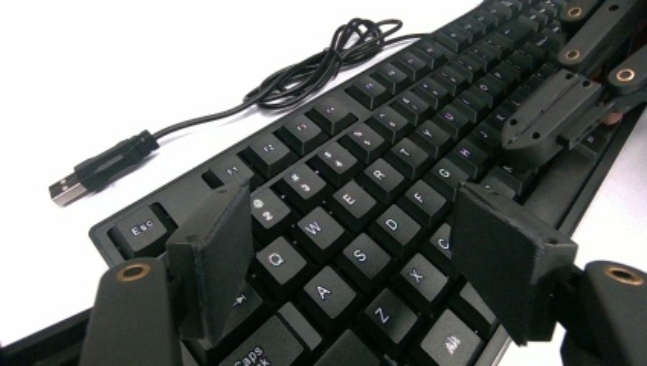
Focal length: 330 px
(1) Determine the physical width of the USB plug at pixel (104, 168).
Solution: 1.2 cm.
